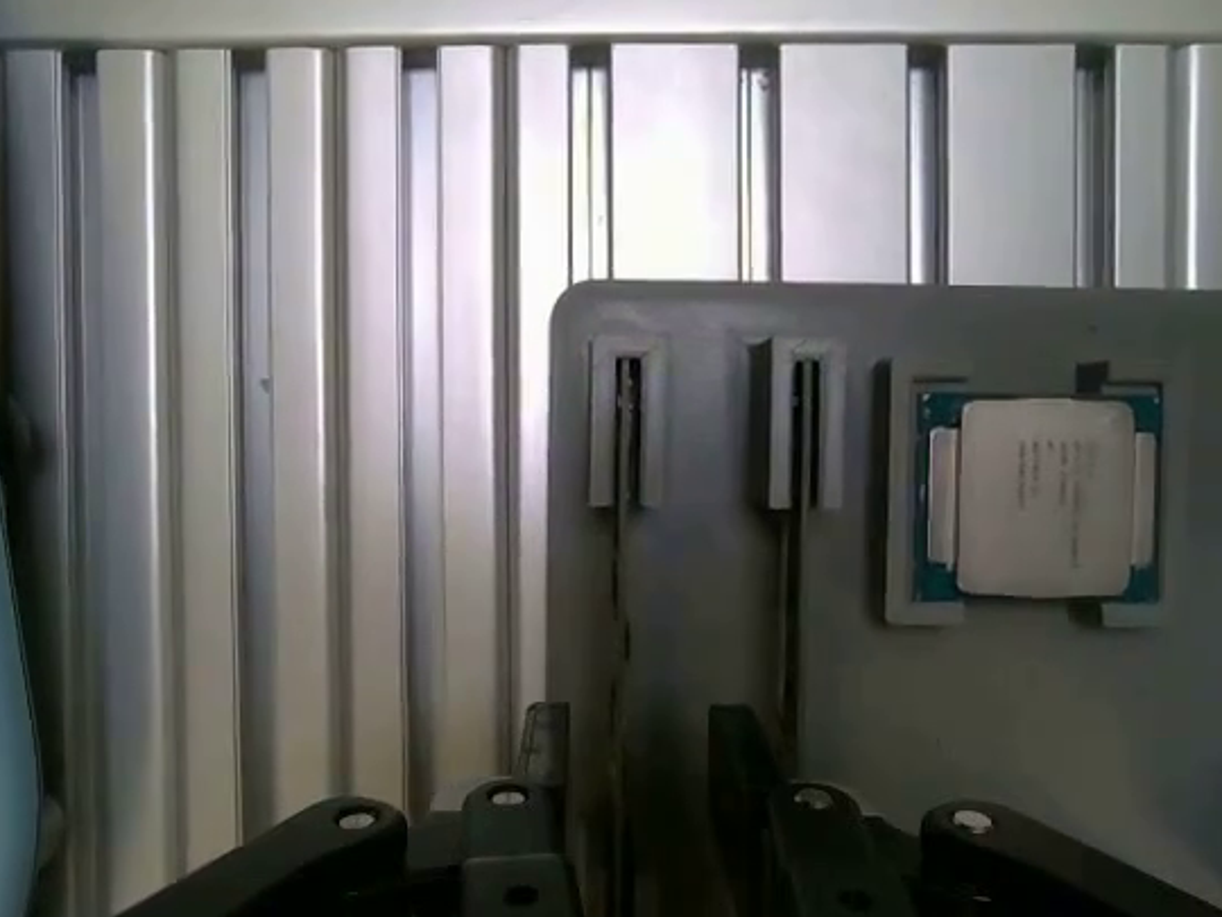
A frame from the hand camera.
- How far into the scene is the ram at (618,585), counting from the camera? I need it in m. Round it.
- Roughly 0.20 m from the viewpoint.
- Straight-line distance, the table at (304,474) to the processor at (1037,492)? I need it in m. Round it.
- I get 0.16 m.
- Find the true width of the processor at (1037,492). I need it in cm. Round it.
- 5 cm, roughly.
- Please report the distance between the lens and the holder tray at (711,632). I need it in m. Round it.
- It's roughly 0.20 m from the lens.
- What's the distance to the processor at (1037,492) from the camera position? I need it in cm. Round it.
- Its depth is about 19 cm.
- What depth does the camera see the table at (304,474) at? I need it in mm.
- Estimated at 211 mm.
